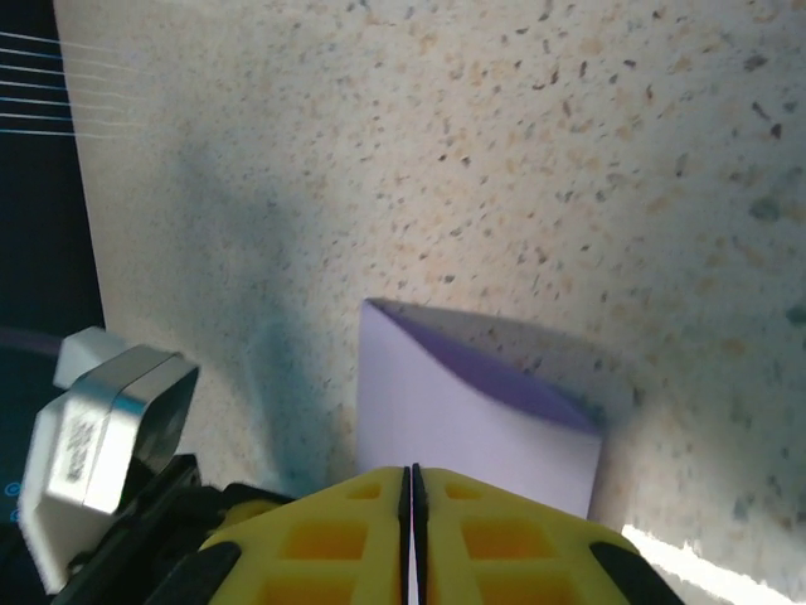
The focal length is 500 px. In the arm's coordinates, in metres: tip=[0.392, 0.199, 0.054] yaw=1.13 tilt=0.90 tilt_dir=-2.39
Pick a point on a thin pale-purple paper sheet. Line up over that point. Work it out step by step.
Thin pale-purple paper sheet: at (441, 403)
Going straight down, the gripper lands at: (533, 434)
Gap right in the picture ≈ -0.033 m
Gap up in the picture ≈ -0.001 m
Picture right, in the arm's axes = (cos(yaw), sin(yaw)) = (cos(1.13), sin(1.13)) = (0.427, 0.904)
Picture up, in the arm's axes = (-sin(yaw), cos(yaw)) = (-0.904, 0.427)
Move = gap right × picture right + gap up × picture up = -0.033 × (0.427, 0.904) + (-0.001) × (-0.904, 0.427) = (-0.013, -0.030) m
Goal = tip + move = (0.392, 0.199) + (-0.013, -0.030) = (0.379, 0.169) m
Length of the move = √((-0.013)² + (-0.030)²) = 0.033 m
Lined up already (within 0.02 m)? 0.033 ≥ 0.02, so no
